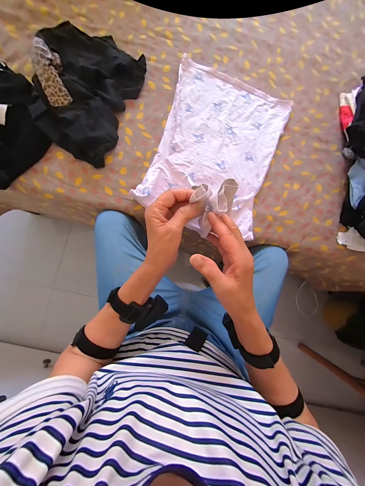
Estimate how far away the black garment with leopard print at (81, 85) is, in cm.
48.6
